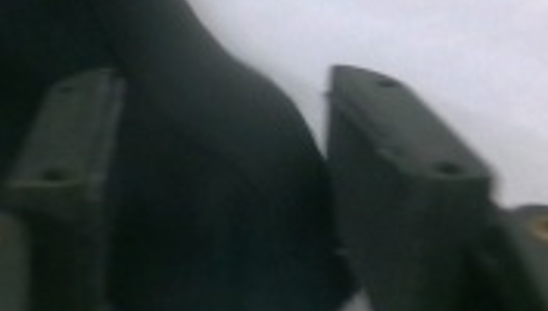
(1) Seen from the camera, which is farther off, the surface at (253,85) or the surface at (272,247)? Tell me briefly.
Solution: The surface at (253,85) lies farther out.
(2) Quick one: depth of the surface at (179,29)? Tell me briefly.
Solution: Maybe 141 millimetres.
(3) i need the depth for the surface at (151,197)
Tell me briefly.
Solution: It's about 114 millimetres away.
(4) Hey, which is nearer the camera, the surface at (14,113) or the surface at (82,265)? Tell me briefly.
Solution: The closer one is the surface at (82,265).
